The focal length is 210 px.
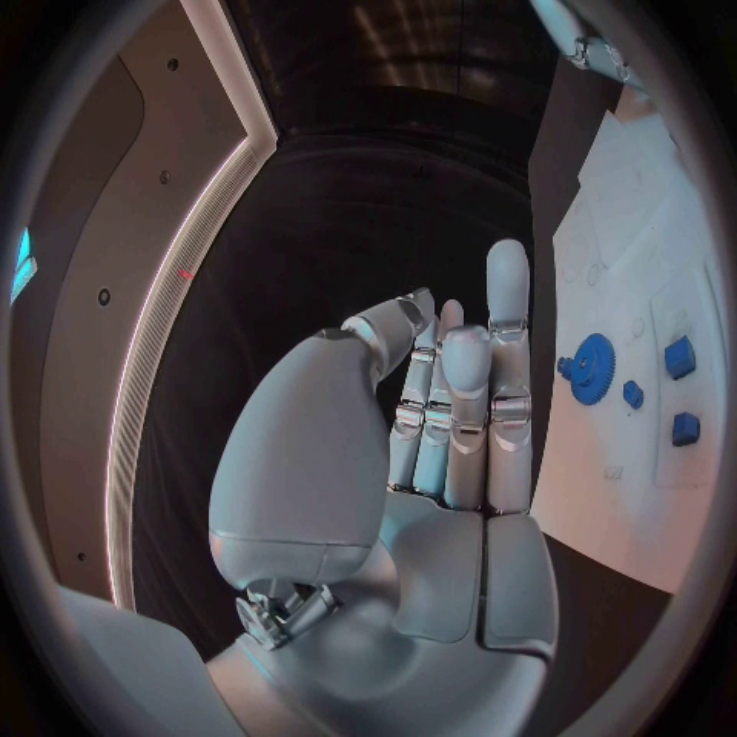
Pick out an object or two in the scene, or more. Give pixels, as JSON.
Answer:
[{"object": "thin light strip", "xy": [171, 300]}, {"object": "curved wall panel", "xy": [92, 229]}]

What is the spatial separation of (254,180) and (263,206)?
0.57 m

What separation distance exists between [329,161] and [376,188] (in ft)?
1.65

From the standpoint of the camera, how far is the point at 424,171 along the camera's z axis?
31.58 inches

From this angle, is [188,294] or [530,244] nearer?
[530,244]

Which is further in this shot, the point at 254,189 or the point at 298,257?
the point at 254,189

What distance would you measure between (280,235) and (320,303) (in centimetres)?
50.5

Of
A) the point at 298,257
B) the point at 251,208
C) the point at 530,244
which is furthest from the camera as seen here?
the point at 251,208

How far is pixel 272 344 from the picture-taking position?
760mm

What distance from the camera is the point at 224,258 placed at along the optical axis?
107.6 cm

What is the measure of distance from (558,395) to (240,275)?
1293 millimetres

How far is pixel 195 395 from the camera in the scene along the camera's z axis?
2.718 feet

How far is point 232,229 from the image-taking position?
1.17 metres

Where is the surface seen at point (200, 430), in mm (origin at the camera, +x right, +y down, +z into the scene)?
(-804, 234, 767)

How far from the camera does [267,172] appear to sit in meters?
1.30

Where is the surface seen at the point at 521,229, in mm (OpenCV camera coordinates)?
(571, -425, 601)

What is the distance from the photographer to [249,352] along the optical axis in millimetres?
787

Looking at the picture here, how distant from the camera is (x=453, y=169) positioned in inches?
30.12
